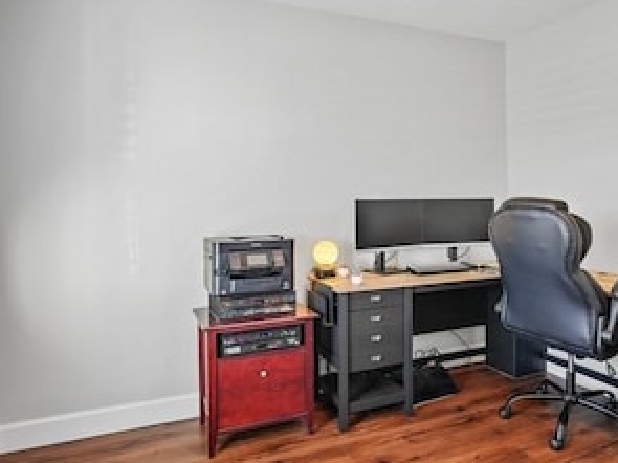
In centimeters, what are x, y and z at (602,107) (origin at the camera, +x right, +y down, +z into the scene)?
(190, -80, 286)

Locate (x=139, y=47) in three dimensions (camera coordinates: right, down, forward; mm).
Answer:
(-908, -1028, 2722)

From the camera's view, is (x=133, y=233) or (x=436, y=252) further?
(x=436, y=252)

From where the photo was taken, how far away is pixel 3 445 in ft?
8.60

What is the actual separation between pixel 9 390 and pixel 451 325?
8.53 feet

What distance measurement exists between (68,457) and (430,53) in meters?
3.23

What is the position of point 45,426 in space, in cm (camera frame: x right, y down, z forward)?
(-130, 97, 268)

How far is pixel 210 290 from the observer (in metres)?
2.61

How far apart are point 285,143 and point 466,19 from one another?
153 cm

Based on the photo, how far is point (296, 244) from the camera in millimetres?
3080

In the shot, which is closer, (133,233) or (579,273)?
(579,273)

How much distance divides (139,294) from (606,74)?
10.2ft

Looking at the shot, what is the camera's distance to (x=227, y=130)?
2.90 meters

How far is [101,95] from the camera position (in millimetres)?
2686

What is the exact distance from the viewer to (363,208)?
3.06 meters

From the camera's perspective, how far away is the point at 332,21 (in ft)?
10.1

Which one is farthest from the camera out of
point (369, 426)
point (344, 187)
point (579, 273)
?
point (344, 187)

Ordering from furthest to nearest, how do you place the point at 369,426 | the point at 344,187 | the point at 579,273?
the point at 344,187 → the point at 369,426 → the point at 579,273

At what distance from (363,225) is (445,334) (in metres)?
1.09

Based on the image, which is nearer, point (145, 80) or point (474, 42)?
point (145, 80)

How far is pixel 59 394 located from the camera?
8.91 ft

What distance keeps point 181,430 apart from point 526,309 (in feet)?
6.44

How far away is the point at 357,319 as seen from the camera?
8.79ft
